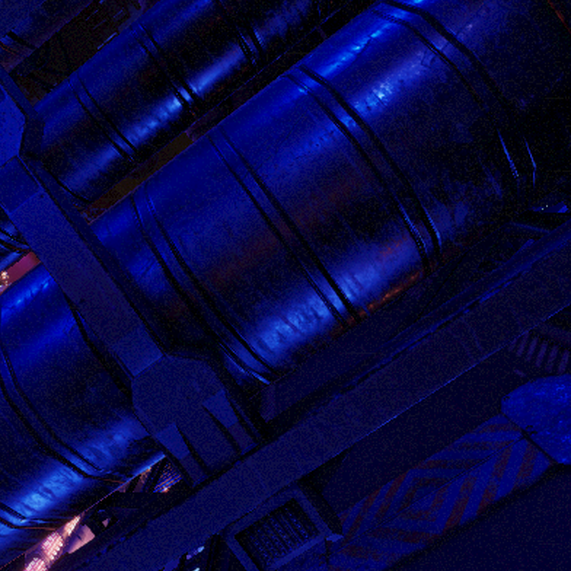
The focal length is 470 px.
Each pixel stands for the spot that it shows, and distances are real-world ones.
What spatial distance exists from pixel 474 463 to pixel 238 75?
312 cm

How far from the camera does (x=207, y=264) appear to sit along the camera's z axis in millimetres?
2031

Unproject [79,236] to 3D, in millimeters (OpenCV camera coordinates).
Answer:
(-793, -188, 1705)

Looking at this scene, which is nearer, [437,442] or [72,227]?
[72,227]

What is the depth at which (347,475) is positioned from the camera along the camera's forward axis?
441 cm

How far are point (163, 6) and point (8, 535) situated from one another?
9.95 feet

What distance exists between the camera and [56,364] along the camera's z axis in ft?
6.81

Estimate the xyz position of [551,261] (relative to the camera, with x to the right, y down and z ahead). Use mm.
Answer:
(948, -92, 1792)

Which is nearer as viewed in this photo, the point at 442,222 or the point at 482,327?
the point at 482,327

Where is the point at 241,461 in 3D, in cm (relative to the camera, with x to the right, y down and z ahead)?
(-19, 69, 187)

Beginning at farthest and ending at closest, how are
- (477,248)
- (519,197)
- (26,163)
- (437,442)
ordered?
(437,442)
(477,248)
(519,197)
(26,163)

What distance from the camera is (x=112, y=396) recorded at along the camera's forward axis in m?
2.11

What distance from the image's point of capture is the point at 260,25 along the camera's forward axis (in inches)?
104

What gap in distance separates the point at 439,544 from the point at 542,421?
1125 mm

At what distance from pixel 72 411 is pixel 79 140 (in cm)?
158

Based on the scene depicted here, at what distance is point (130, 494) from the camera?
325 cm

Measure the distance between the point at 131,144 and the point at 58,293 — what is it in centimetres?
113

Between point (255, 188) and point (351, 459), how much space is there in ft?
11.1

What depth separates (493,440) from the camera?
363 cm

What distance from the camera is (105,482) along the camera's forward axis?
2420 millimetres

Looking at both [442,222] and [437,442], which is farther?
[437,442]

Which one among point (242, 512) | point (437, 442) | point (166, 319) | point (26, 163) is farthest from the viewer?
point (437, 442)

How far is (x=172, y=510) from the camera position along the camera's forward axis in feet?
6.21
